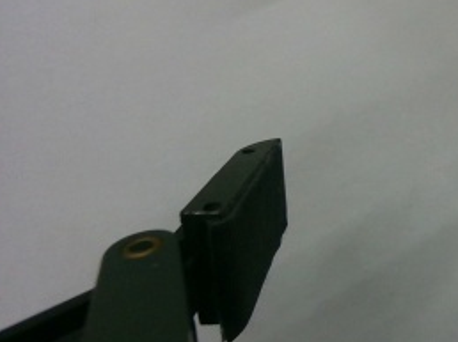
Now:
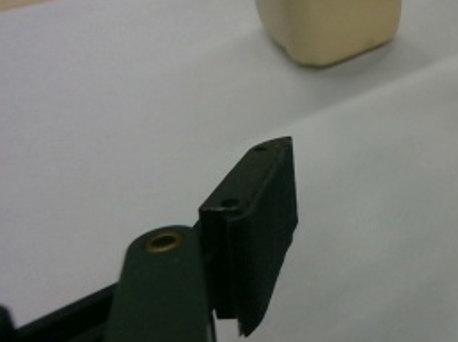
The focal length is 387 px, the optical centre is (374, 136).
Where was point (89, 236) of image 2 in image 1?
[86, 112]
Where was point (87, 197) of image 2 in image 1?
[81, 76]
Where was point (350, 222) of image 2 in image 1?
[366, 86]
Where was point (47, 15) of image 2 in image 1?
out of view
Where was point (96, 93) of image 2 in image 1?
out of view
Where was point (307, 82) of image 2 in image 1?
out of view
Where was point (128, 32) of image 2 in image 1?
out of view
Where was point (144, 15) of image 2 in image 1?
out of view
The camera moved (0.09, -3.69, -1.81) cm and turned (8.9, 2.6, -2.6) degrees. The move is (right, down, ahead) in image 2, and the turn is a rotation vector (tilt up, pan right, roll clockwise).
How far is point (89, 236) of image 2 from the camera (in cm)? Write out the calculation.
Same point in image 1: (86, 112)
Lens distortion: small
Corrected for the turn = (86, 112) rotated by (-8.9, -2.6, 2.6) degrees = (58, 159)
Parallax in y = 159 - 236 = -77 px
Pixels from centre = 159 - 136 = 23 px
Depth = (focal length * move down - pixels from centre * move ahead) / parallax = (387 * (-3.69) - 23 * (-1.81)) / (-77) = (-1428.03 - (-41.63)) / (-77) = -1386.4 / (-77) = 18.0 cm
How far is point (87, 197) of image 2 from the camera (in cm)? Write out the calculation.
Same point in image 1: (81, 76)
Lens distortion: small
Corrected for the turn = (81, 76) rotated by (-8.9, -2.6, 2.6) degrees = (59, 122)
Parallax in y = 122 - 197 = -75 px
Pixels from centre = 122 - 136 = -14 px
Depth = (focal length * move down - pixels from centre * move ahead) / parallax = (387 * (-3.69) - (-14) * (-1.81)) / (-75) = (-1428.03 - 25.34) / (-75) = -1453.37 / (-75) = 19.4 cm
